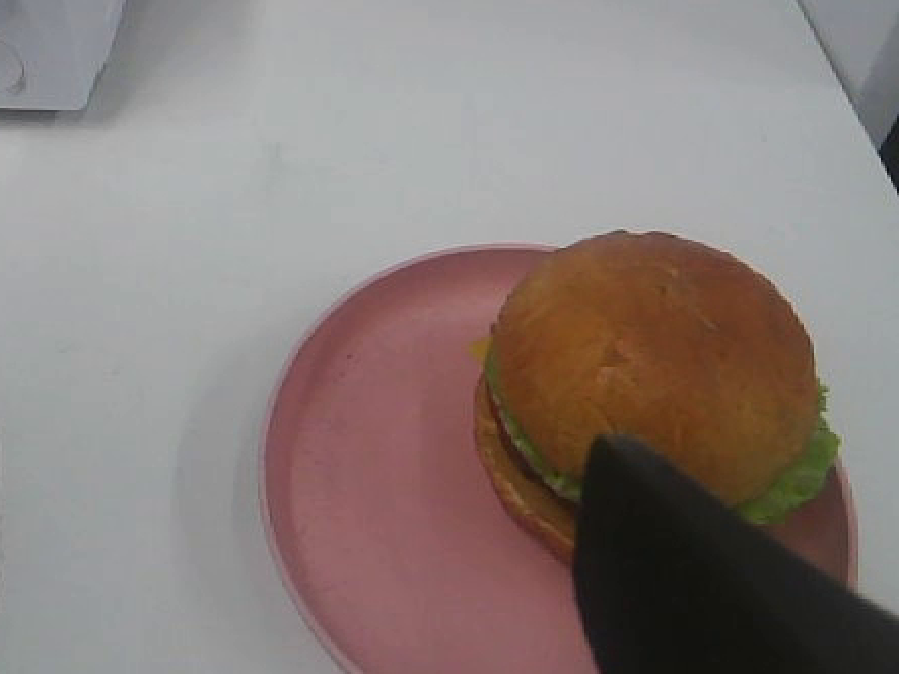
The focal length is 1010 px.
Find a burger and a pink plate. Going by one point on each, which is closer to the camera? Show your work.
Burger: at (652, 338), depth ≈ 30.6 cm
Pink plate: at (441, 605), depth ≈ 35.1 cm
Compare the depths: 30.6 < 35.1
Closer to the camera: burger
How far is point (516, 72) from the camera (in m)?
0.569
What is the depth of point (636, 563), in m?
0.104
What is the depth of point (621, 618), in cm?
10.7
